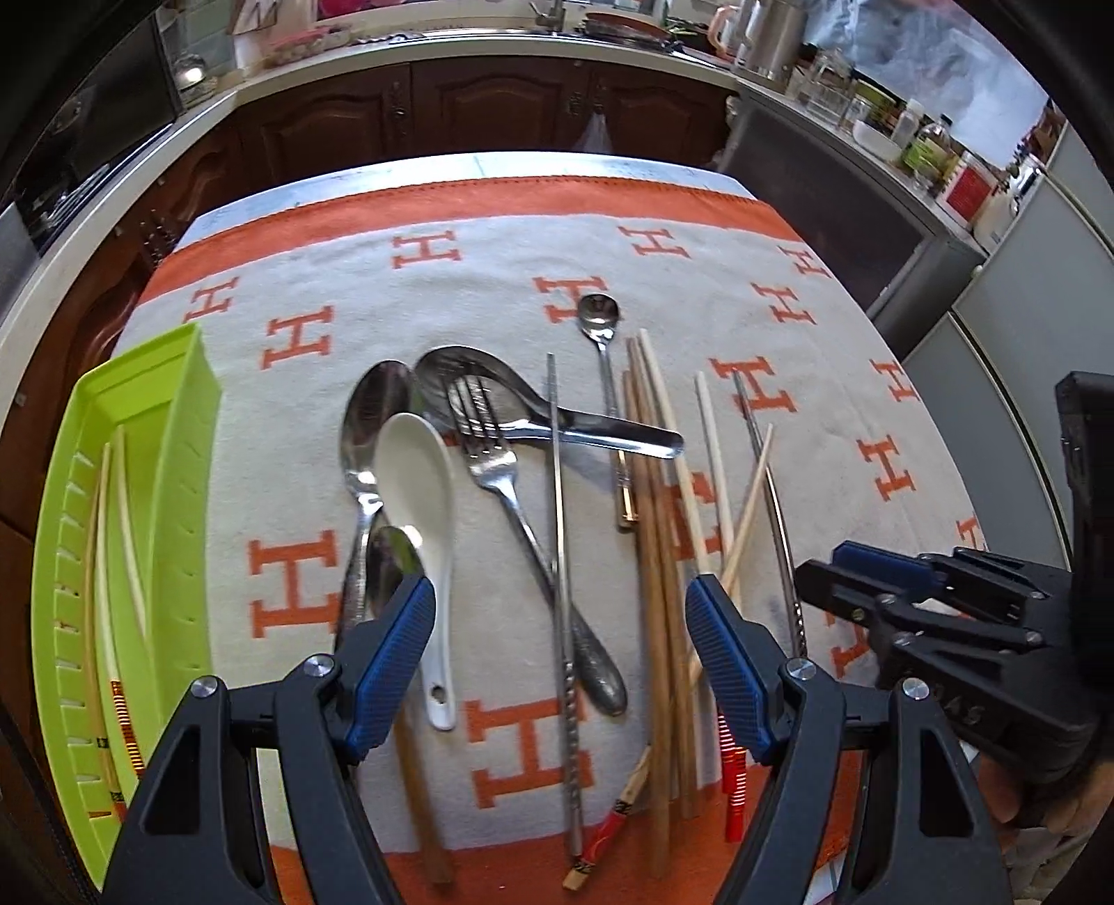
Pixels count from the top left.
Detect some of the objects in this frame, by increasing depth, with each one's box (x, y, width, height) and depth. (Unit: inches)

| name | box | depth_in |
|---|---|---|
| white spoon | [373, 413, 83, 318] | 6.7 |
| metal spoon | [334, 360, 79, 289] | 7.0 |
| wooden chopstick | [622, 371, 51, 507] | 7.0 |
| metal spoon | [414, 345, 270, 114] | 7.4 |
| silver fork | [441, 372, 186, 344] | 7.5 |
| wooden chopstick | [628, 330, 83, 489] | 8.6 |
| orange white tablecloth | [120, 175, 861, 730] | 8.9 |
| metal spoon | [577, 294, 60, 236] | 9.2 |

